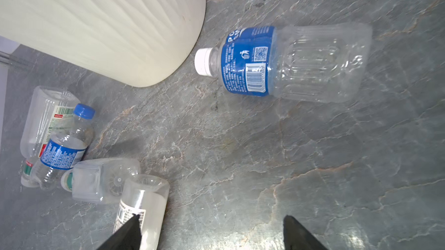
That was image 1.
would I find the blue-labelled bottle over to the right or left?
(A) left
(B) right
(A)
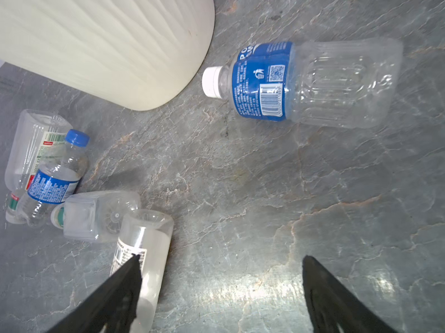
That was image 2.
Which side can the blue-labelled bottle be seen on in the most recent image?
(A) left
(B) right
(A)
